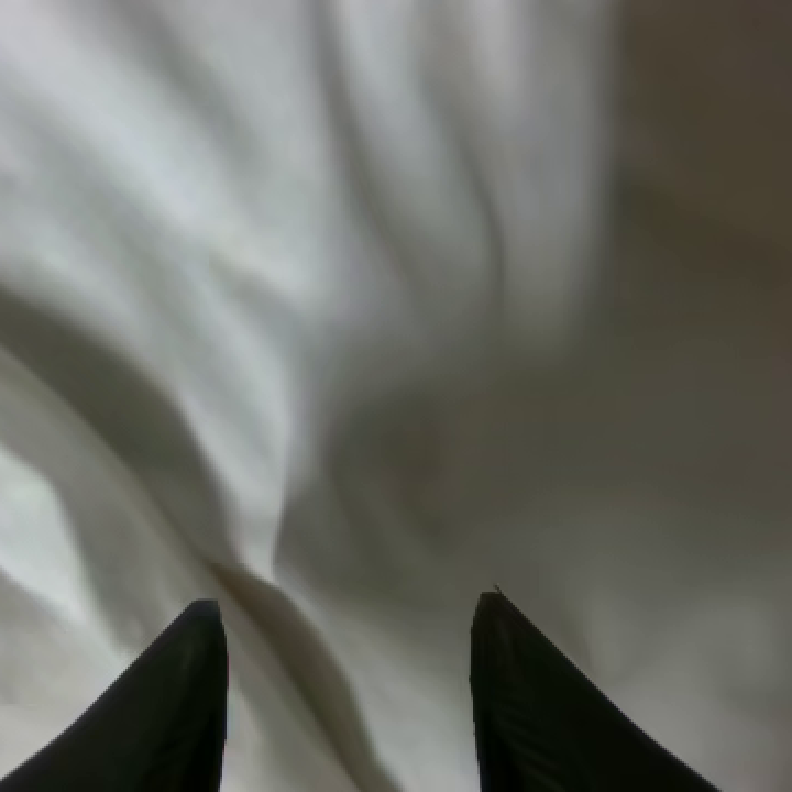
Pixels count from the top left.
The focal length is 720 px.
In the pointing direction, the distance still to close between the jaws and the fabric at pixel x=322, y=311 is 41 mm.
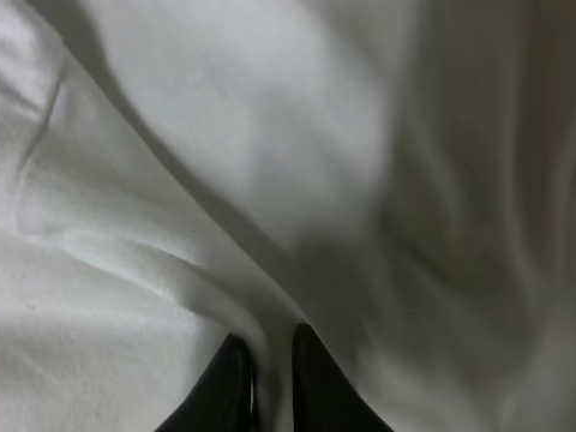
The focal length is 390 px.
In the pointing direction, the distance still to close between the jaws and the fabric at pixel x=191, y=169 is 22 mm.
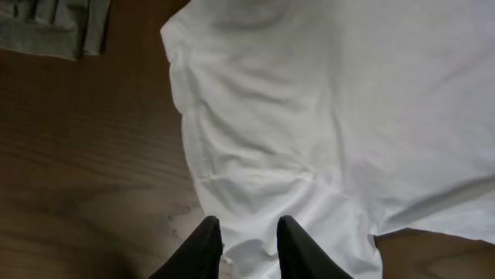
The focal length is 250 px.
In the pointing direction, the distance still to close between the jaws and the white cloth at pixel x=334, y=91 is 165 mm.
